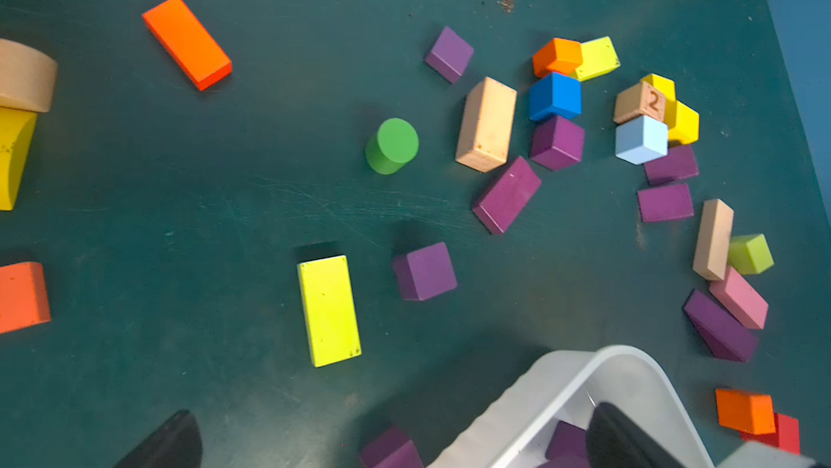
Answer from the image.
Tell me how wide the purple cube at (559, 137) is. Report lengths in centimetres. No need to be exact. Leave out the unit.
4
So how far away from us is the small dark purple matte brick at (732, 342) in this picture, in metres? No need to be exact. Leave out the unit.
0.35
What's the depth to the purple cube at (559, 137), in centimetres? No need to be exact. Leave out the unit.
31
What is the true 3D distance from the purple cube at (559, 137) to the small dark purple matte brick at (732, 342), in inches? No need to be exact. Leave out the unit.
10
